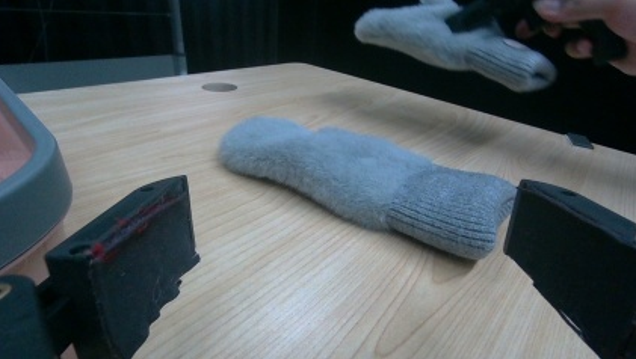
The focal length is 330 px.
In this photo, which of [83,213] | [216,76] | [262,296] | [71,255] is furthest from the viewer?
[216,76]

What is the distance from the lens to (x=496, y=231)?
17.9 centimetres

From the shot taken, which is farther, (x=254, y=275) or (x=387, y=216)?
(x=387, y=216)

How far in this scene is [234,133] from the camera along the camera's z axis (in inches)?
10.46

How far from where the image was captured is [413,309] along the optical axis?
0.16m

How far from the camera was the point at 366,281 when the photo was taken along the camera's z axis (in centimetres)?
17.3

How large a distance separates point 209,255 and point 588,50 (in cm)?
36.1

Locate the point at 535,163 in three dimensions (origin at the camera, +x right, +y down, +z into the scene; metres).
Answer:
(0.222, -0.016, 0.332)

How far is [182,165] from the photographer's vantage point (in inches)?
10.44

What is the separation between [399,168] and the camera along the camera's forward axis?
22.9 cm

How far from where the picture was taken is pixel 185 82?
0.49m

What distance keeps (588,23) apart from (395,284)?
29.6 centimetres

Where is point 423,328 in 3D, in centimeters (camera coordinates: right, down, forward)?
(4.9, 6.9, 15.0)

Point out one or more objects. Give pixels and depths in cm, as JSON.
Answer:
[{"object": "flat mitten", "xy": [361, 175], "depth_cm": 22.0}]

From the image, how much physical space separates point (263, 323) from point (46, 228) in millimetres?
94

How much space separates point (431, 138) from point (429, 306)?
0.808ft

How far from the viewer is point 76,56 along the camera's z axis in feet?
2.71

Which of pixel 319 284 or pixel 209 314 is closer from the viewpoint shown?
pixel 209 314
